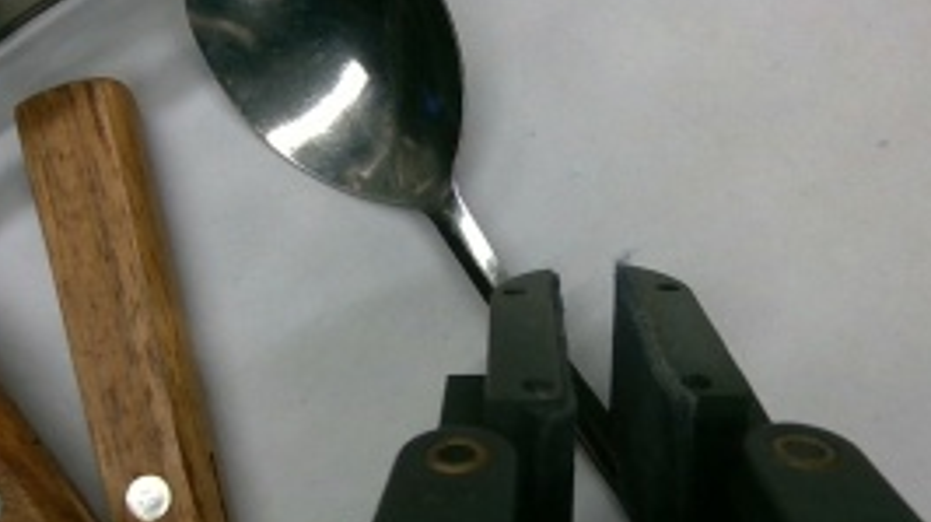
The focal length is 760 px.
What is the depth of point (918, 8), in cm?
12.7
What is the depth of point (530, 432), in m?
0.072
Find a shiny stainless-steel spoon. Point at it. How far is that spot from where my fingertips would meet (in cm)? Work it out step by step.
Where the fingertips would meet: pixel (585, 331), depth ~ 11.4 cm
Shiny stainless-steel spoon: pixel (327, 43), depth ~ 9.9 cm
Forward = object depth - fingertip depth = 9.9 - 11.4 = -1.5 cm
Right of the fingertips ~ -3.5 cm
Down from the fingertips ~ -3.8 cm
Straight-line distance = sqrt(forward**2 + right**2 + down**2) = sqrt((-1.5)**2 + (-3.5)**2 + (-3.8)**2) = 5.4 cm
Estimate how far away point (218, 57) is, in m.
0.098
